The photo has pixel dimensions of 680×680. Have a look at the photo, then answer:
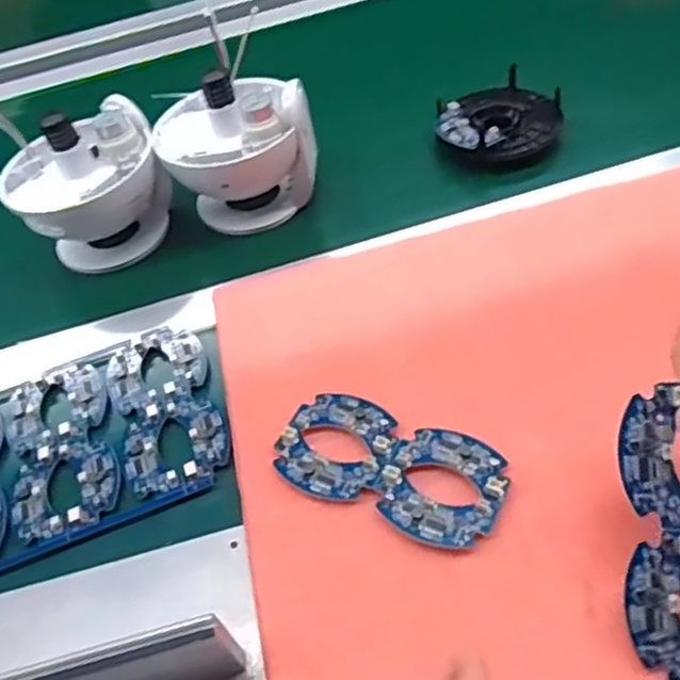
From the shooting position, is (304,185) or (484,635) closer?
(484,635)

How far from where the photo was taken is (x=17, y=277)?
672 mm

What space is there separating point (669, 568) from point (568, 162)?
3.072 feet

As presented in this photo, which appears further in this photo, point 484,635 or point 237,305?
point 237,305

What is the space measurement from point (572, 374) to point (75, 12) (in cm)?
188.9

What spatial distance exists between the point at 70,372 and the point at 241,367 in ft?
0.419

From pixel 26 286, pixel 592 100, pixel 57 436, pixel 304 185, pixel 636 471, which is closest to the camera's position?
pixel 636 471

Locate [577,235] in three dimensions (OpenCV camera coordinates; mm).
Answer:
(159, -70, 476)

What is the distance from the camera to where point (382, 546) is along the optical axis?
0.361 metres

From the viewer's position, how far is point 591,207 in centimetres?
48.3

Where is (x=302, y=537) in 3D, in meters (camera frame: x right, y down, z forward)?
(-0.020, 0.103, 0.371)

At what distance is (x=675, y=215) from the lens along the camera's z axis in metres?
0.486

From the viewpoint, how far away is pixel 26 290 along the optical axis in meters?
0.667

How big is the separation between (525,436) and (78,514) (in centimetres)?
26.1

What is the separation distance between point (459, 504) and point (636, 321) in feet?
0.608

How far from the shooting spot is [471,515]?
0.363 meters

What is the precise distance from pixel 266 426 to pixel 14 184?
0.982ft

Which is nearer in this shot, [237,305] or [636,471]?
[636,471]

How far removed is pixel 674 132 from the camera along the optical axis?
1.067 m

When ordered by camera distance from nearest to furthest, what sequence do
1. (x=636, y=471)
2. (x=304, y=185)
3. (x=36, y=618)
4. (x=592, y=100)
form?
(x=636, y=471) → (x=36, y=618) → (x=304, y=185) → (x=592, y=100)

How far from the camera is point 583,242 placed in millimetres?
476

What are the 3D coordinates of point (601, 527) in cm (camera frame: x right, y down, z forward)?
(13.2, 9.4, 35.7)

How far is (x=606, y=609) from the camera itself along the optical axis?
1.083 ft
